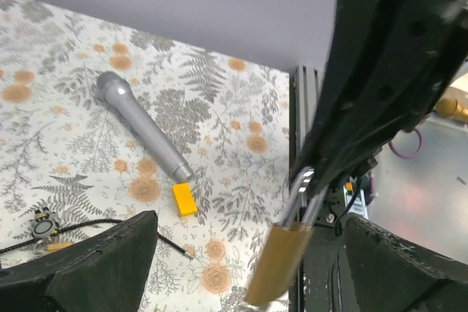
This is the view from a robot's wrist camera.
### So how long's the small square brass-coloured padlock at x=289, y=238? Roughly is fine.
Estimated 56 mm.

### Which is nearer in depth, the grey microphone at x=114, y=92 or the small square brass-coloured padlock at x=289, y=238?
The small square brass-coloured padlock, it seems.

